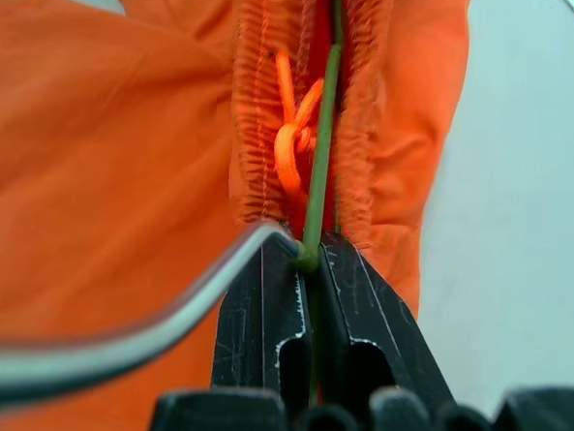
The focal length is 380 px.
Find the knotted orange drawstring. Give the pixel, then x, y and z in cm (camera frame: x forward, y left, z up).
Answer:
(290, 142), at (10.0, -0.1, 1.9)

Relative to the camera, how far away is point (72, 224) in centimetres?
18.2

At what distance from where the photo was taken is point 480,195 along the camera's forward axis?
0.718ft

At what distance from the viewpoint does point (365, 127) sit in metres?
0.10

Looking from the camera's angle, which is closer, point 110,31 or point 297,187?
point 297,187

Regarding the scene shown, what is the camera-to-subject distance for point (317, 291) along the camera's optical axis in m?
0.08

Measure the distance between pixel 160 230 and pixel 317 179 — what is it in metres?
0.12

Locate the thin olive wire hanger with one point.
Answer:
[323, 142]

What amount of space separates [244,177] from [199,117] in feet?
0.39

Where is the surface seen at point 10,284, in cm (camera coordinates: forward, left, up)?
(16.9, 12.7, -3.2)

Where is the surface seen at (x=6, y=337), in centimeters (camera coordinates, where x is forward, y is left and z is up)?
(15.8, 12.0, -5.2)

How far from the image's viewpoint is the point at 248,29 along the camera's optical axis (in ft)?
0.35

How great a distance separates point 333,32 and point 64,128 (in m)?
0.15

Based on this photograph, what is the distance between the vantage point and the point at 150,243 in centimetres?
18.3

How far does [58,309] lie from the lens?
0.17 meters

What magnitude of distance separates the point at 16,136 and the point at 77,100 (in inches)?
1.39

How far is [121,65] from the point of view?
0.21 metres

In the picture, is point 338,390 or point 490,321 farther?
point 490,321

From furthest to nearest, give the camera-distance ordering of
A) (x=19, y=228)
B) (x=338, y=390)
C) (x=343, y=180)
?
(x=19, y=228) → (x=343, y=180) → (x=338, y=390)
